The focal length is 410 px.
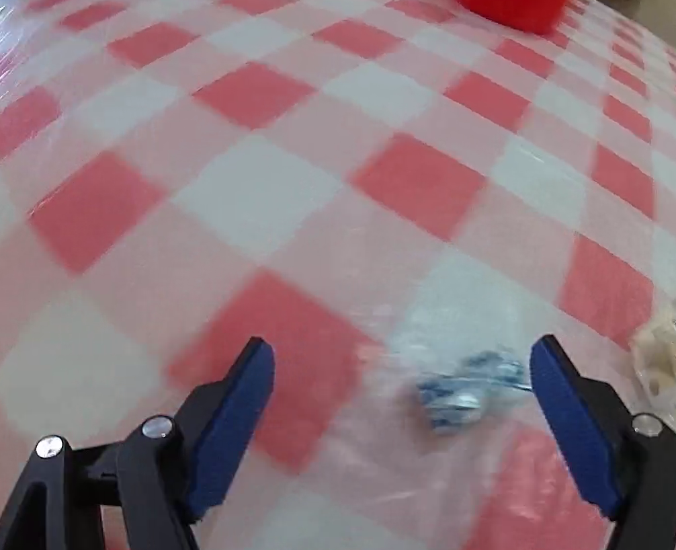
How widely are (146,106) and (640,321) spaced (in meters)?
0.286

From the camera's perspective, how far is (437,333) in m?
0.151

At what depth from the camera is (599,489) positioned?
2.46 inches

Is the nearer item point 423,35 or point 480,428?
point 480,428

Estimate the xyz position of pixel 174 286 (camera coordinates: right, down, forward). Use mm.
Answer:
(-62, 5, 148)

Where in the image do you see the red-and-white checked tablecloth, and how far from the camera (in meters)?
[244,172], 0.184 meters

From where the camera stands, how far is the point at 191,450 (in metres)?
0.076

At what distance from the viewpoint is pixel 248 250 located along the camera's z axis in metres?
0.162

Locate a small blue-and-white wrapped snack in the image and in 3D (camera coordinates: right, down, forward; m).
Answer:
(466, 390), at (0.042, 0.040, 0.132)

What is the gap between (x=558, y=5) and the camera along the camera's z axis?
32.7cm

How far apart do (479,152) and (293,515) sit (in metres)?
0.200

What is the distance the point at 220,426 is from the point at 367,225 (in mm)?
112

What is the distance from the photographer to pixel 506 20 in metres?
0.345

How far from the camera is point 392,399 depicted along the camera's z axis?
136 millimetres

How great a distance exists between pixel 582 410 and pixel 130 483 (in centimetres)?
9.4

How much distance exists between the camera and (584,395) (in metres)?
0.080

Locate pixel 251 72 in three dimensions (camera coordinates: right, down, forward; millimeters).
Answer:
(-57, -122, 231)

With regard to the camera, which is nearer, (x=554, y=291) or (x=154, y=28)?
(x=554, y=291)

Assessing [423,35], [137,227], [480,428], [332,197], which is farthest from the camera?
[423,35]
